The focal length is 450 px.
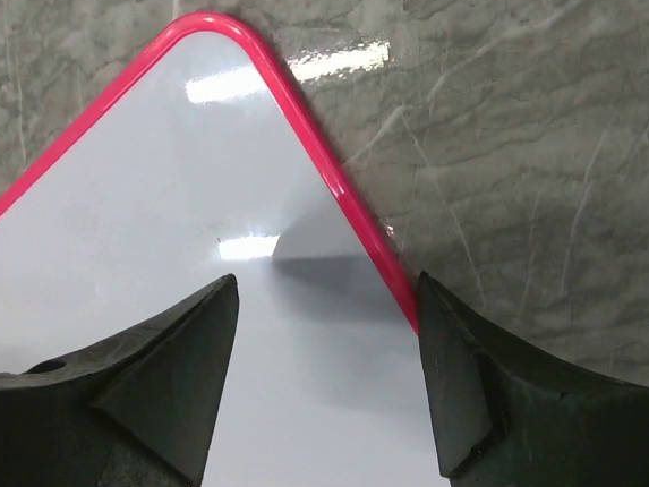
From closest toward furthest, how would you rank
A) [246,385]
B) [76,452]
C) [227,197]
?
[76,452]
[227,197]
[246,385]

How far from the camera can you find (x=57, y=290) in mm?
219

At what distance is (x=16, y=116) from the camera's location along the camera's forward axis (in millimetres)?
192

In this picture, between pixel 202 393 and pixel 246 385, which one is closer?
pixel 202 393

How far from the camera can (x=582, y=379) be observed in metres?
0.07

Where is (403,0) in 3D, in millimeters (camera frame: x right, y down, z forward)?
(22, -69, 123)

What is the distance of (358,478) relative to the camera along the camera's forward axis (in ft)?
0.61

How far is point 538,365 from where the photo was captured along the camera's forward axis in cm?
7.6

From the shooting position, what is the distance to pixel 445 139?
0.13 m

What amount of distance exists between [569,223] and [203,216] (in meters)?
0.13

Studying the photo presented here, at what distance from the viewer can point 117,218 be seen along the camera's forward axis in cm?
18.9

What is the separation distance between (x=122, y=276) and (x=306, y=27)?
13.3 centimetres

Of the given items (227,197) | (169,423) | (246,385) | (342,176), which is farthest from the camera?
(246,385)

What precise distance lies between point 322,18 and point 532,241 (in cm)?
9.3

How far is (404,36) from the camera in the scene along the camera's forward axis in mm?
126

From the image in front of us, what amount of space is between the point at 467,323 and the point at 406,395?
0.07 metres

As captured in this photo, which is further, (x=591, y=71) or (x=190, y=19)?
(x=190, y=19)

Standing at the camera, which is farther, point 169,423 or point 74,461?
point 169,423

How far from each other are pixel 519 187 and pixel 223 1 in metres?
0.11

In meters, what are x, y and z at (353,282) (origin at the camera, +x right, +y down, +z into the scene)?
(0.011, 0.014, 0.158)

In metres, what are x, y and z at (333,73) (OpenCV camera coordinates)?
(0.003, -0.053, 0.137)

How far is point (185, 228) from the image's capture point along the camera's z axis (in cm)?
17.8

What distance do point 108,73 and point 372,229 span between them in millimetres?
116
